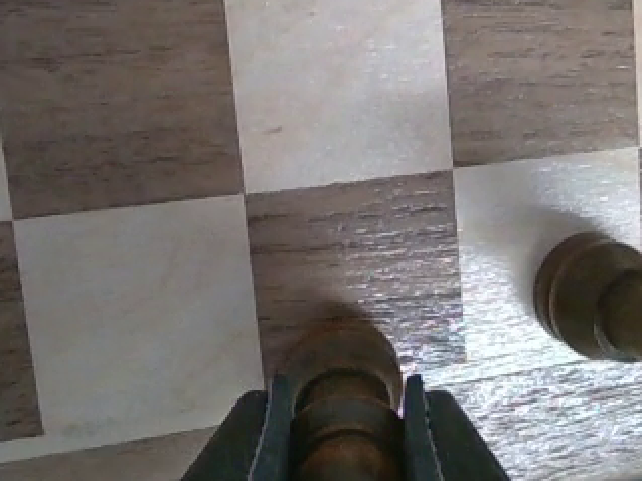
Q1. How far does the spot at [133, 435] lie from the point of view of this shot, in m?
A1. The spot at [133, 435] sits about 0.114 meters away.

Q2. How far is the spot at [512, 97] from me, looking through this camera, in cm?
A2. 11.4 centimeters or so.

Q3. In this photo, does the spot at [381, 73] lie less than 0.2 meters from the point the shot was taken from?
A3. yes

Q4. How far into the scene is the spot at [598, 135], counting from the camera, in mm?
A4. 118 millimeters or so.

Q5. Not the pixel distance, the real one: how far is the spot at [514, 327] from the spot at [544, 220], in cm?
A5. Around 1.7 centimeters, point to point.

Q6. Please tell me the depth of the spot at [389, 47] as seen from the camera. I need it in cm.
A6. Close to 10.9 centimeters.

